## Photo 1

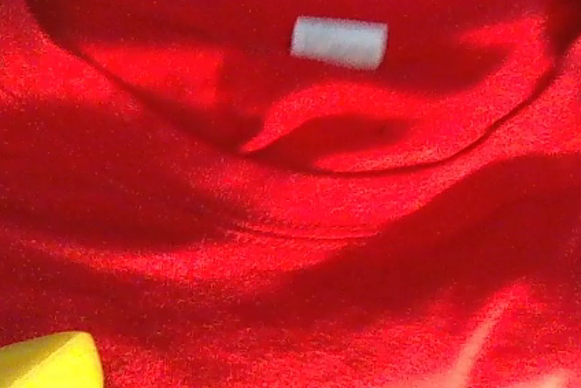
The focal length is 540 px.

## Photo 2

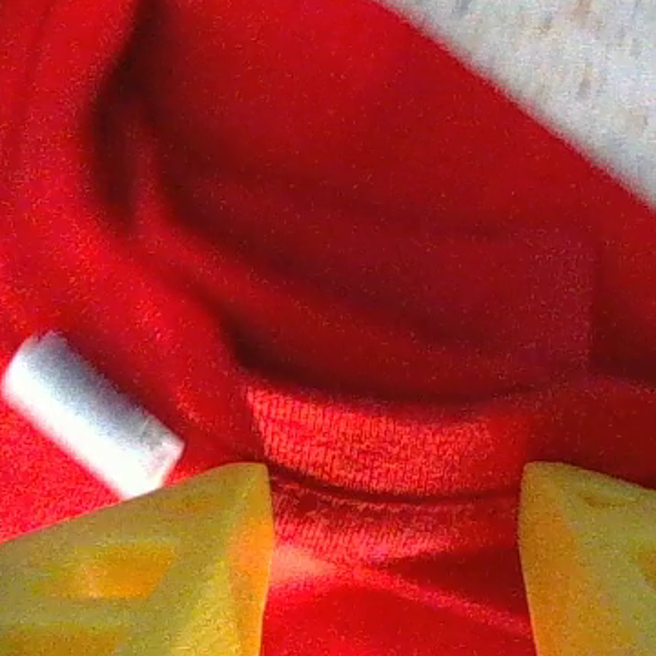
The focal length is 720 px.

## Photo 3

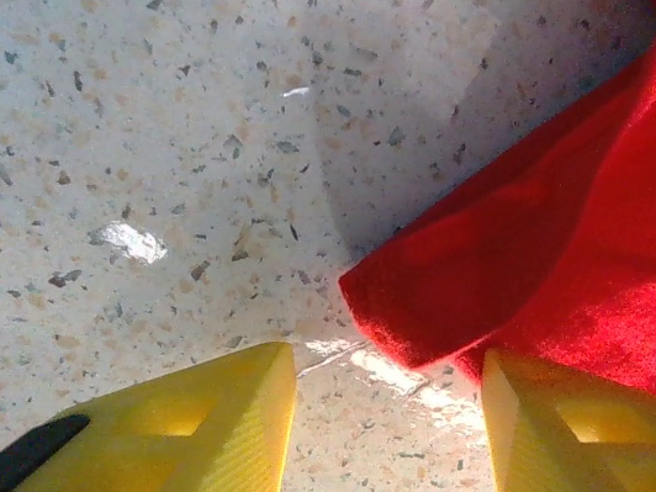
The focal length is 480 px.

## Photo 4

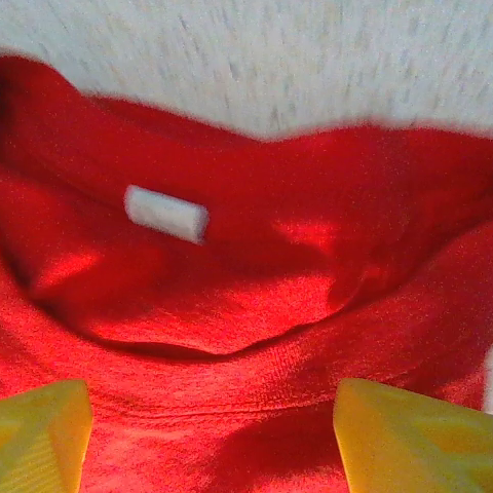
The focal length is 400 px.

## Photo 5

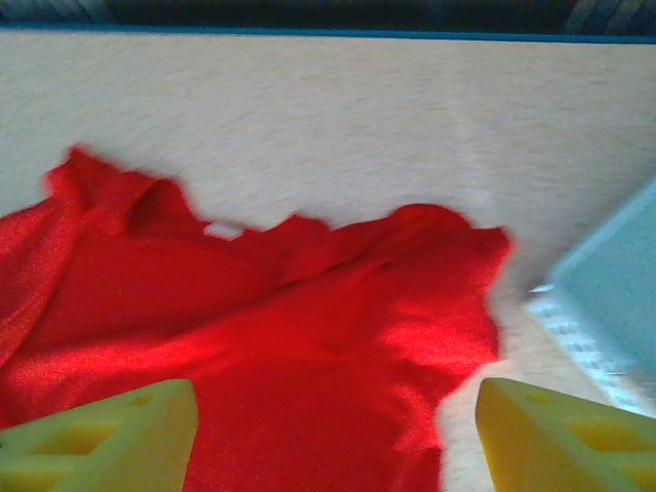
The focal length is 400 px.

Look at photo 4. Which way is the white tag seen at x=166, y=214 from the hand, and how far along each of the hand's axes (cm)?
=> 1 centimeter to the left, 3 centimeters up and 5 centimeters forward in the hand's frame.
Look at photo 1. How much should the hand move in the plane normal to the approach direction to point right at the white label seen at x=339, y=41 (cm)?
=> 0 centimeters to the left and 4 centimeters up.
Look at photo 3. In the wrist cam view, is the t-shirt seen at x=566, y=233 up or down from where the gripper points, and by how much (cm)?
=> Jog 2 centimeters up.
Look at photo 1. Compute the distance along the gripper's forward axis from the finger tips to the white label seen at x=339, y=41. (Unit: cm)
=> 8 centimeters more.
